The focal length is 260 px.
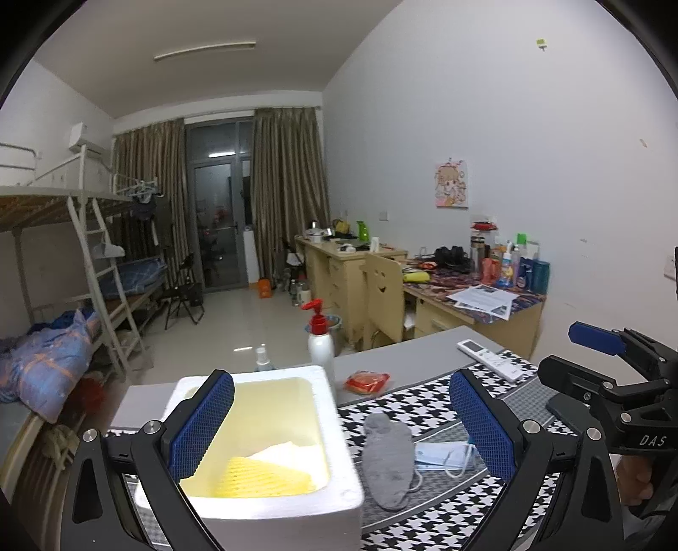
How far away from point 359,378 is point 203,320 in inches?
107.26

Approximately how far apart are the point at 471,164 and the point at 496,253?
21.90 inches

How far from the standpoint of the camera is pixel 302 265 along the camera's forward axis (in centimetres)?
314.2

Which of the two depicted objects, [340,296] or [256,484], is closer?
[256,484]

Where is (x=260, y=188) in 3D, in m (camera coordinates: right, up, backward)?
(-1.136, 1.510, -3.356)

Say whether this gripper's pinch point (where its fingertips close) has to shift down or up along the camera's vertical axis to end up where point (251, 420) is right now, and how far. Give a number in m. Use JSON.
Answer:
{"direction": "down", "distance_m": 0.113}

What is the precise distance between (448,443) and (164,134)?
4290mm

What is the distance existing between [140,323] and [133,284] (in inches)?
18.20

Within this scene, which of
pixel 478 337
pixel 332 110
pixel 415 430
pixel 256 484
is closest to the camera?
pixel 256 484

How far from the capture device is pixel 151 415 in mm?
373

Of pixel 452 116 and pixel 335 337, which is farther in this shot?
pixel 335 337

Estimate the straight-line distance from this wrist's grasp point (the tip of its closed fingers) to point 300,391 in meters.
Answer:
0.163

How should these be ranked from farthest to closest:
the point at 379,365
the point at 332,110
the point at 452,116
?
1. the point at 332,110
2. the point at 452,116
3. the point at 379,365

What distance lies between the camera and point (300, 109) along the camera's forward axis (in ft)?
10.452

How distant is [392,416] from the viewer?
407 mm

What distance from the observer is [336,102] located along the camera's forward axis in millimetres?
2798

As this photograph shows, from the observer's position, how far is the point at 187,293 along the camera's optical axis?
295.5 centimetres

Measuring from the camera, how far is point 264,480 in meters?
0.214

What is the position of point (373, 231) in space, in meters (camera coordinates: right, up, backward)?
(0.326, 0.640, -2.566)

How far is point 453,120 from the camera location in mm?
1246

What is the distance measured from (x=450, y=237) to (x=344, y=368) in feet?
4.377

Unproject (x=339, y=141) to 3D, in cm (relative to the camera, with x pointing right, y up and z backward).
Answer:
(-2.0, 197.6, -294.2)

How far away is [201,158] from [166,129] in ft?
2.536

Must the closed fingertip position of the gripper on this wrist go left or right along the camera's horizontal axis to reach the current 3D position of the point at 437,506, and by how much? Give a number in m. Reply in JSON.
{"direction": "right", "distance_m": 0.120}

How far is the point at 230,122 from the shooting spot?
2.999 m

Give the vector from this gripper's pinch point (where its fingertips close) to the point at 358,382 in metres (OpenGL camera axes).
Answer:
(0.033, -0.131, -0.343)

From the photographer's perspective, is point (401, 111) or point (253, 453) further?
point (401, 111)
